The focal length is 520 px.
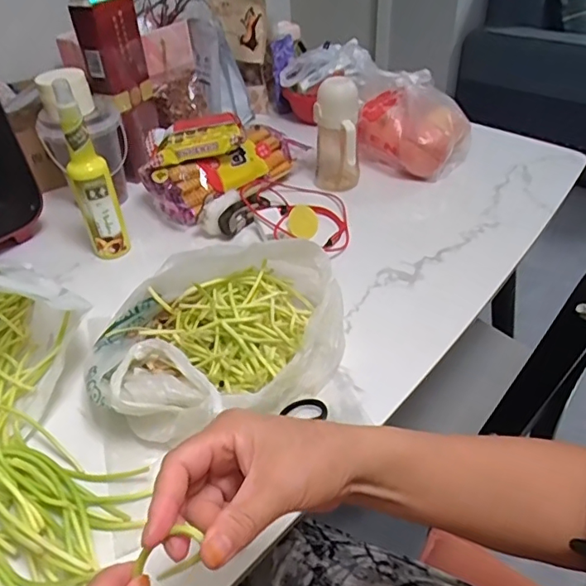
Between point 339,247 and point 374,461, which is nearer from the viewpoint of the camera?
point 374,461

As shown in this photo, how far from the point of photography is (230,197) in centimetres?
77.5

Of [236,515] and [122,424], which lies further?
[122,424]

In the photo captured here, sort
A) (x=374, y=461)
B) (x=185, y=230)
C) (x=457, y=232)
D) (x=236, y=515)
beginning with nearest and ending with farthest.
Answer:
(x=236, y=515) < (x=374, y=461) < (x=185, y=230) < (x=457, y=232)

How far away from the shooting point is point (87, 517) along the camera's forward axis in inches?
17.33

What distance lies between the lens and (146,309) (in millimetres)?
574

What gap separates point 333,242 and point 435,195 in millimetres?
229

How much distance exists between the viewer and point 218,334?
545 mm

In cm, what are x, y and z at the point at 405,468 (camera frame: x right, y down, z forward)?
(6.8, 10.7, 31.5)

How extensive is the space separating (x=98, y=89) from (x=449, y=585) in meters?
0.836

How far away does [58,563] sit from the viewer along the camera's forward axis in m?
0.392

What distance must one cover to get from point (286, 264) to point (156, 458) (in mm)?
257

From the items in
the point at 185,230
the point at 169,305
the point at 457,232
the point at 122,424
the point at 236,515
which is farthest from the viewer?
the point at 457,232

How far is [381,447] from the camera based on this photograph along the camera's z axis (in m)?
0.316

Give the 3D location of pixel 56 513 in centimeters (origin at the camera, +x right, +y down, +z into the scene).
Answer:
(-20.1, 18.8, 43.9)

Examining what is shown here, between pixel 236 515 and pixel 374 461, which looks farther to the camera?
pixel 374 461

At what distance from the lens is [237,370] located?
1.701ft

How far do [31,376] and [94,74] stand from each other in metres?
0.505

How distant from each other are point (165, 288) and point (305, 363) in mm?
182

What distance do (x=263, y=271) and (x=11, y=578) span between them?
14.52 inches

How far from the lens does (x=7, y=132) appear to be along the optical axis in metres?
0.708

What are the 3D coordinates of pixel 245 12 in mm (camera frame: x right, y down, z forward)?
(-95, -561, 1030)

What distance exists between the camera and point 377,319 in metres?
0.672
